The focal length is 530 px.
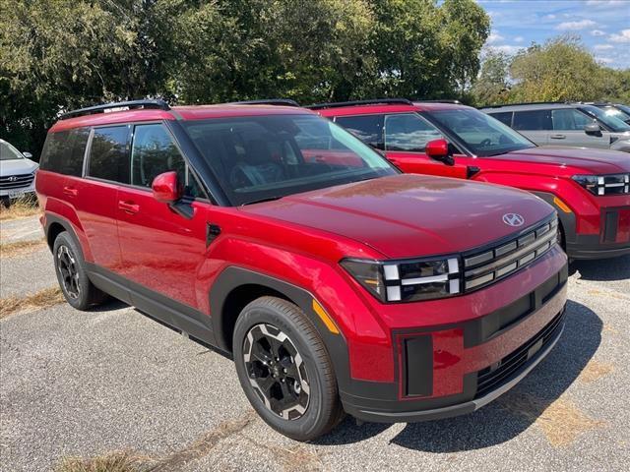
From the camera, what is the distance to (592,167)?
500cm

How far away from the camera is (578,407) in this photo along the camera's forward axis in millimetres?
3072

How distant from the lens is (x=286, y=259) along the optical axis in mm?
2693

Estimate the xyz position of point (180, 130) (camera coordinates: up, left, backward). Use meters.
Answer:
(0.70, 0.89, -3.53)

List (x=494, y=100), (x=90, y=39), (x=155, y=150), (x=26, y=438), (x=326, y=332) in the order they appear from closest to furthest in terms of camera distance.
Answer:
(x=326, y=332)
(x=26, y=438)
(x=155, y=150)
(x=90, y=39)
(x=494, y=100)

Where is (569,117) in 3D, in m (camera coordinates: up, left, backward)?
(2.41, -5.16, -10.79)

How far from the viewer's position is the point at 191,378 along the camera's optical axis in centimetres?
371

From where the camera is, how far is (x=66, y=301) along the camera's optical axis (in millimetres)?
5516

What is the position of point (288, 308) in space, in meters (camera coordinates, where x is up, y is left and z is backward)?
(-0.37, 0.13, -2.71)

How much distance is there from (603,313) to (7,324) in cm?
530

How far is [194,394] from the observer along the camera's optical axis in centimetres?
349

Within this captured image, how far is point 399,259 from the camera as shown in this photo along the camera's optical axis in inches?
95.5

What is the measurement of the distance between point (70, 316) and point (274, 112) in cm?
282

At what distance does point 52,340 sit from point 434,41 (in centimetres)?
3960

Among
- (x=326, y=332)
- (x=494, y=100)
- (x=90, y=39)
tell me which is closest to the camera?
(x=326, y=332)

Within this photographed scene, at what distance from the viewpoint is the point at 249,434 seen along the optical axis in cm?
302

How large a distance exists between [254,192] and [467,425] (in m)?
1.83

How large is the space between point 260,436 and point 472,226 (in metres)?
1.64

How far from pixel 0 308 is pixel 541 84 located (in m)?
52.7

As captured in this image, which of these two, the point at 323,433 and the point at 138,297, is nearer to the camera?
the point at 323,433

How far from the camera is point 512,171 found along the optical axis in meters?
5.38
